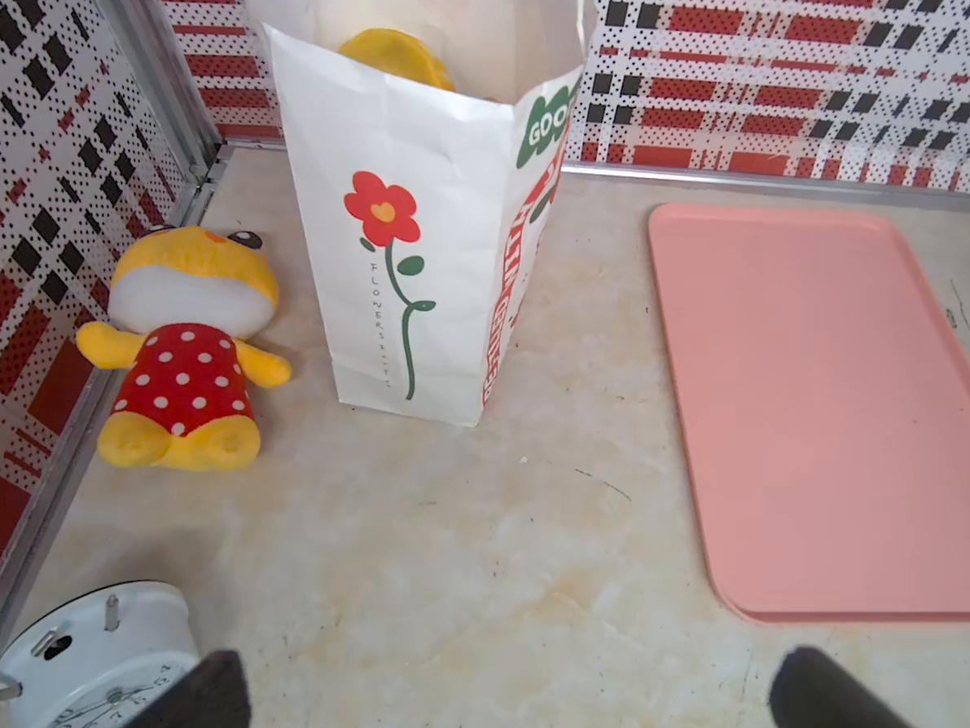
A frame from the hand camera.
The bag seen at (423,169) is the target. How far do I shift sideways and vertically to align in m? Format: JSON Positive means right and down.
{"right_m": -0.037, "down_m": -0.053}

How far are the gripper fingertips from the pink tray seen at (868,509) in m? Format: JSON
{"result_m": 0.427}

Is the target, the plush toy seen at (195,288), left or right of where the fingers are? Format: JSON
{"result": "left"}

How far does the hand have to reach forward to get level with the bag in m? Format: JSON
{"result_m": 0.196}

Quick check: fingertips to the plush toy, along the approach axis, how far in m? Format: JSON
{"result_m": 0.322}

